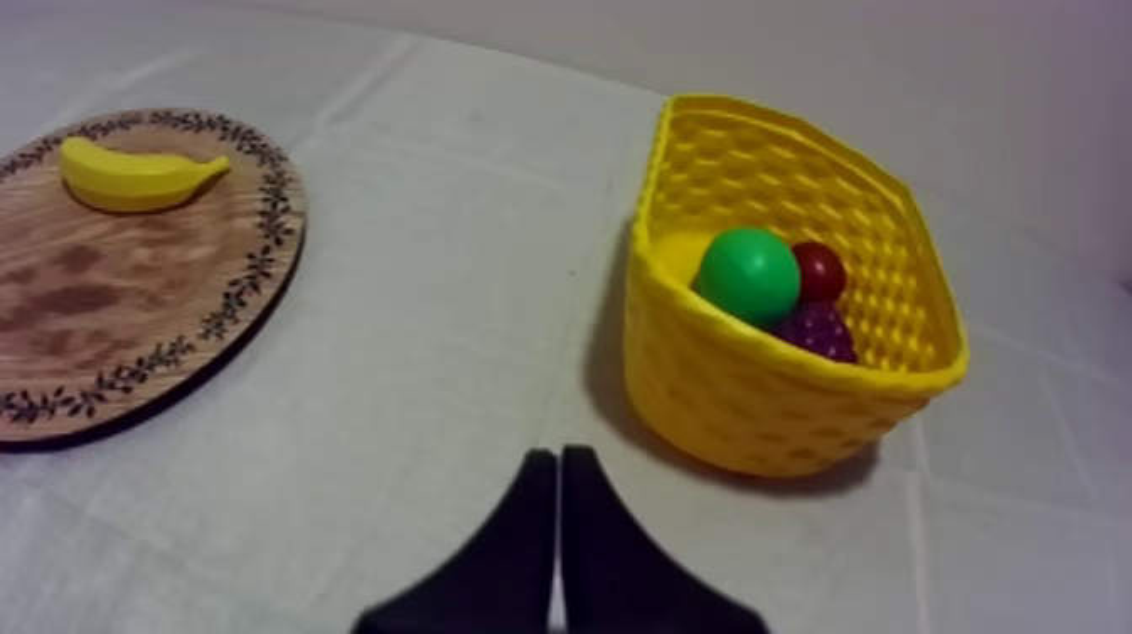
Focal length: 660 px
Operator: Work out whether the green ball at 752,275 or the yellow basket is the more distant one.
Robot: the green ball
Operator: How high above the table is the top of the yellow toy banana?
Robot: 0.029 m
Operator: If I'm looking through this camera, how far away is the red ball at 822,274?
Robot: 0.401 m
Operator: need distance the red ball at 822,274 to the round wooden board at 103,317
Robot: 0.434 m
